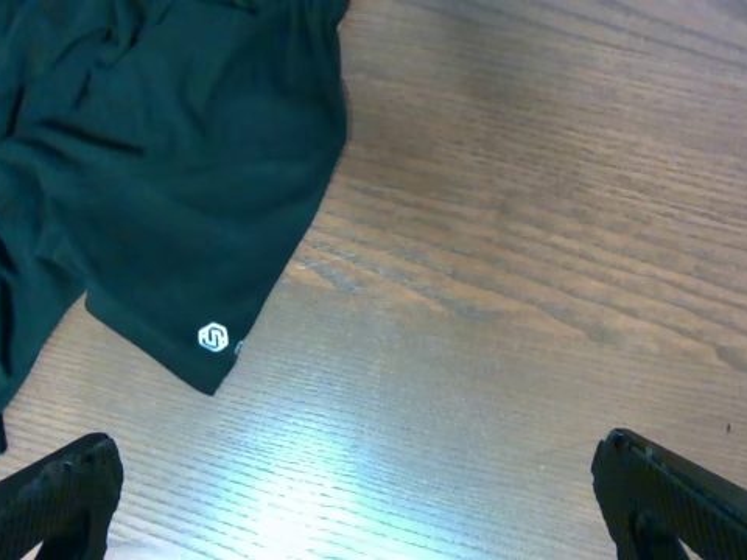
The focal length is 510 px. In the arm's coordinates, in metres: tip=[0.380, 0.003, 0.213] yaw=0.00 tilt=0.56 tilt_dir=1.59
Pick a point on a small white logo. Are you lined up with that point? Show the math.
Small white logo: pixel (215, 336)
Spot straight below the gripper: (361, 370)
Offset right in the picture ≈ -0.091 m
Offset up in the picture ≈ 0.020 m
Picture right, in the arm's axes = (cos(yaw), sin(yaw)) = (cos(0.00), sin(0.00)) = (1.000, 0.000)
Picture up, in the arm's axes = (-sin(yaw), cos(yaw)) = (0.000, 1.000)
Move = offset right × picture right + offset up × picture up = -0.091 × (1.000, 0.000) + 0.020 × (0.000, 1.000) = (-0.091, 0.020) m
Target = tip + move = (0.380, 0.003) + (-0.091, 0.020) = (0.289, 0.023) m
Length of the move = √((-0.091)² + 0.020²) = 0.093 m
Lined up (within 0.02 m)? 0.093 ≥ 0.02, so no
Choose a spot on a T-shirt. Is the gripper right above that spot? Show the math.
T-shirt: pixel (100, 137)
Spot straight below the gripper: (361, 370)
Offset right in the picture ≈ -0.168 m
Offset up in the picture ≈ 0.145 m
Picture right, in the arm's axes = (cos(yaw), sin(yaw)) = (cos(0.00), sin(0.00)) = (1.000, 0.000)
Picture up, in the arm's axes = (-sin(yaw), cos(yaw)) = (0.000, 1.000)
Move = offset right × picture right + offset up × picture up = -0.168 × (1.000, 0.000) + 0.145 × (0.000, 1.000) = (-0.168, 0.145) m
Target = tip + move = (0.380, 0.003) + (-0.168, 0.145) = (0.212, 0.148) m
Length of the move = √((-0.168)² + 0.145²) = 0.222 m
Lined up (within 0.02 m)? 0.222 ≥ 0.02, so no
